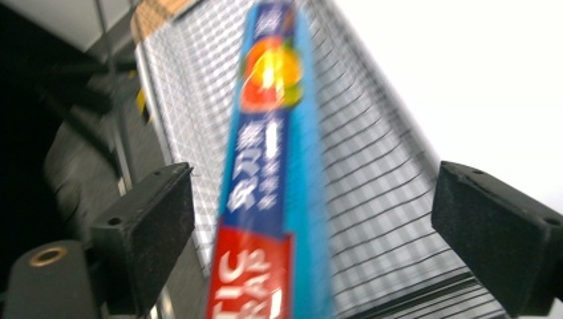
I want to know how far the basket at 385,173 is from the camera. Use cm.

Somewhere near 21.7 cm.

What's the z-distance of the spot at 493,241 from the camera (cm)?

Close to 7.2 cm.

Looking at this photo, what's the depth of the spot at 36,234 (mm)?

About 1143 mm from the camera.

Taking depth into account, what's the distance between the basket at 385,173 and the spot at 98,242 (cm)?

Approximately 19.5 cm.

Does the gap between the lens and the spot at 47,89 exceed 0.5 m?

Yep.

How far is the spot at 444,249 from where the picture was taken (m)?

0.192 m or so.

